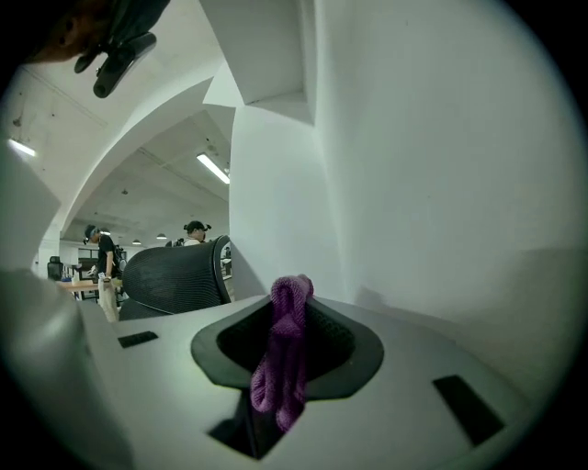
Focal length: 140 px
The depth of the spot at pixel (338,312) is seven centimetres.
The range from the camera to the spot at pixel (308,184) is twenty-six centimetres.
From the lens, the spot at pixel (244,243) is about twenty-five centimetres away.
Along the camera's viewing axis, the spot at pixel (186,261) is twenty-seven centimetres out.
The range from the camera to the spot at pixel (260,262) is twenty-four centimetres.
